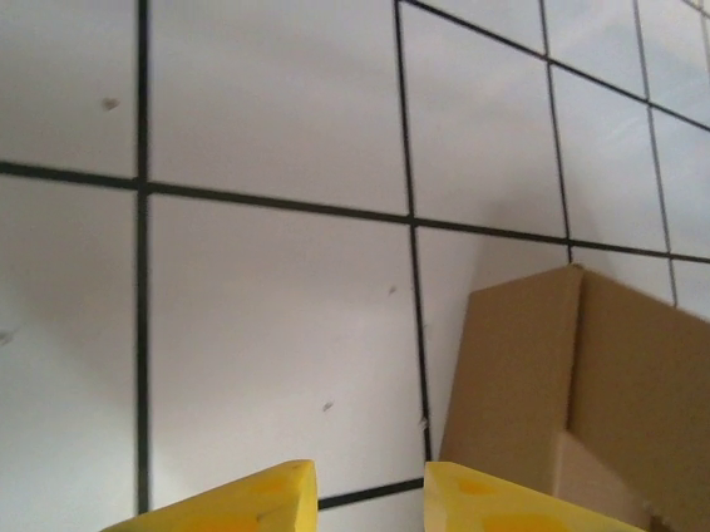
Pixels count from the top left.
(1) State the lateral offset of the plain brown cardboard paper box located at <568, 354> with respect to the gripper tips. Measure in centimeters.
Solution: right 6.5
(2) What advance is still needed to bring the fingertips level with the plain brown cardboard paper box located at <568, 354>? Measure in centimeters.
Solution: 6.6
